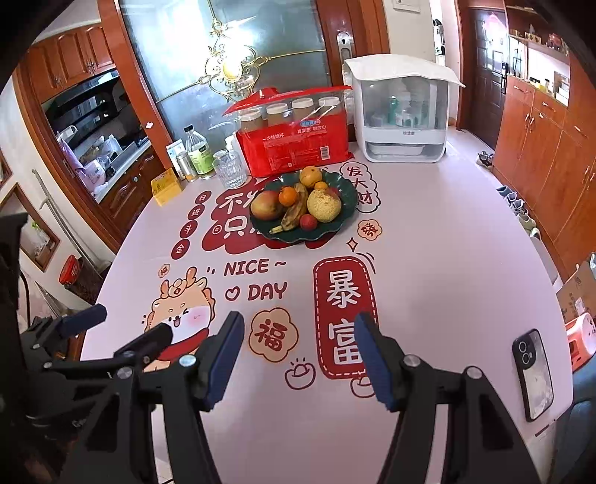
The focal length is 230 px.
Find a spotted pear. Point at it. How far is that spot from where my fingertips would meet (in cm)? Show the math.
Where the fingertips would meet: at (300, 318), depth ≈ 12.9 cm
Spotted pear: at (324, 205), depth ≈ 41.7 cm
Forward = object depth - fingertip depth = 41.7 - 12.9 = 28.8 cm
Right of the fingertips ≈ 4.7 cm
Down from the fingertips ≈ -13.2 cm
Distance = √(forward² + right² + down²) = √(28.8² + 4.7² + (-13.2)²) = 32.0 cm
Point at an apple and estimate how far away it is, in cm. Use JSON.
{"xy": [266, 205], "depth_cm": 44.5}
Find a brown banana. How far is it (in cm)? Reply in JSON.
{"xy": [294, 214], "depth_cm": 44.3}
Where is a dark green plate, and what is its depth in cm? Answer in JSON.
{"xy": [348, 209], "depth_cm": 44.5}
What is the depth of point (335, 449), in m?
0.217
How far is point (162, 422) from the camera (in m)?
0.260
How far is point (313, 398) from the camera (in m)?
0.268
